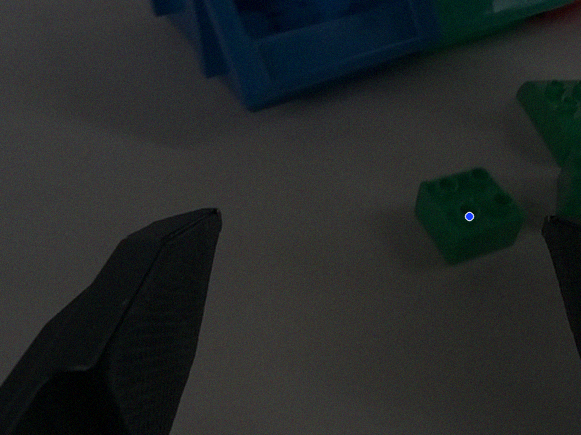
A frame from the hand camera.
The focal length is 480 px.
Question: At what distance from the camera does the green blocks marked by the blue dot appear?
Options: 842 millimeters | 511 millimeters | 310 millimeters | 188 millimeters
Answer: 188 millimeters

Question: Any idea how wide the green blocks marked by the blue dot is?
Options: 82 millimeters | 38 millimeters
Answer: 38 millimeters

